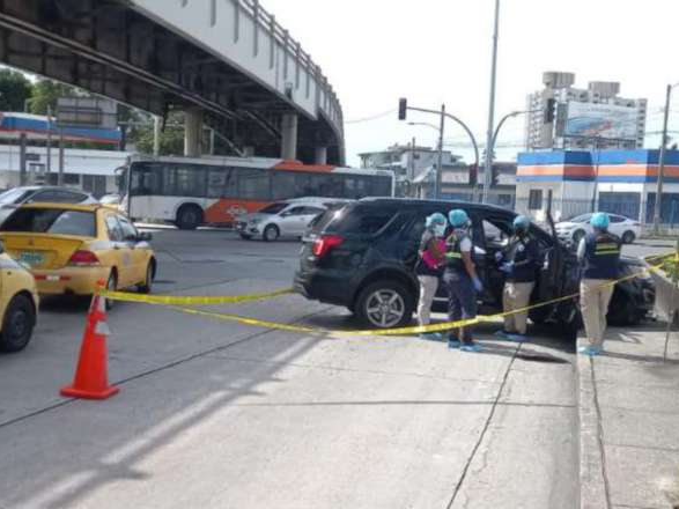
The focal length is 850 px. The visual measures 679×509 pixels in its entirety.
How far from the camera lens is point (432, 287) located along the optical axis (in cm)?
1070

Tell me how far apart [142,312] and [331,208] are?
3.16 m

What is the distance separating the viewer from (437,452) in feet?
20.4

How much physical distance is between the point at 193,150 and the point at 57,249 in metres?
32.6

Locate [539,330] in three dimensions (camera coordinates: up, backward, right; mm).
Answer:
(-1093, -12260, 2887)

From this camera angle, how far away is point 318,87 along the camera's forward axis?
43124mm

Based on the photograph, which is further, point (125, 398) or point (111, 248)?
point (111, 248)

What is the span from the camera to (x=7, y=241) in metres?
11.6

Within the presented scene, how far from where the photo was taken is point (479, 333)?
38.1 ft

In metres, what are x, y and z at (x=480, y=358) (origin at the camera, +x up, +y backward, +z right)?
(-1.21, -9.90, 1.64)

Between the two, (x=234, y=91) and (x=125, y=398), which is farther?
(x=234, y=91)

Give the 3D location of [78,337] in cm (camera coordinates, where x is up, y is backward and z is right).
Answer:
(-99, -1019, -313)

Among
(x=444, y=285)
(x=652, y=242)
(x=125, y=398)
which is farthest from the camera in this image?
(x=652, y=242)

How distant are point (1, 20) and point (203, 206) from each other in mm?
17205

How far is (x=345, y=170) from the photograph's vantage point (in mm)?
39500

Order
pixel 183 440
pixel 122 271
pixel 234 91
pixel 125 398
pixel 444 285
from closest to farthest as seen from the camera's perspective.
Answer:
pixel 183 440
pixel 125 398
pixel 444 285
pixel 122 271
pixel 234 91

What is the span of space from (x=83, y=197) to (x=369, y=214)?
59.7ft

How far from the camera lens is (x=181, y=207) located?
36933 millimetres

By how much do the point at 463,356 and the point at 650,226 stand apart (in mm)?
46926

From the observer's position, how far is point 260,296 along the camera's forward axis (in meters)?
11.2

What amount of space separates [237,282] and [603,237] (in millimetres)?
9026

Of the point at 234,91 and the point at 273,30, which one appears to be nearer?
the point at 273,30

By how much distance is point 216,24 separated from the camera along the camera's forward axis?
23732mm
